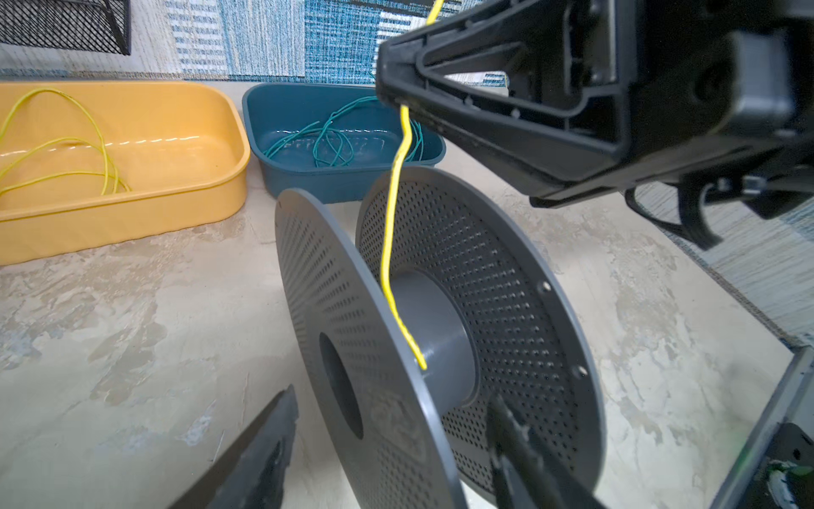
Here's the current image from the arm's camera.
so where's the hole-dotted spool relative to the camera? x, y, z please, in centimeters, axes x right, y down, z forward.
4.7, 2.4, 11.6
